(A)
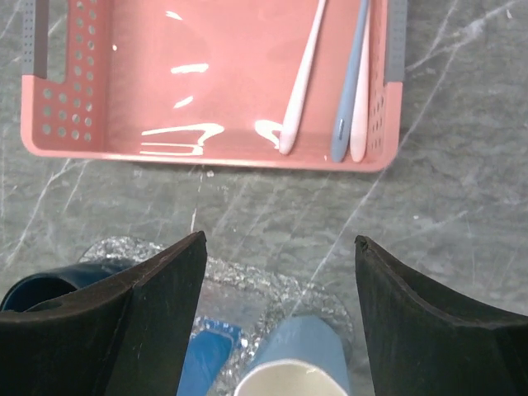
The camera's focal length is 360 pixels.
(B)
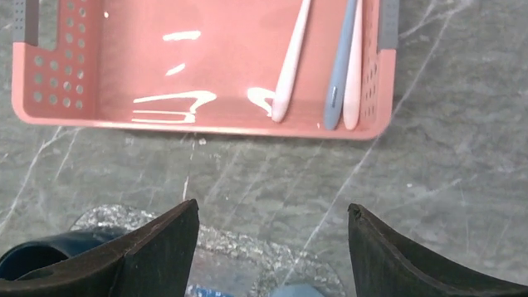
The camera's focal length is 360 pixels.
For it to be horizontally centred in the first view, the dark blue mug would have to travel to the right.
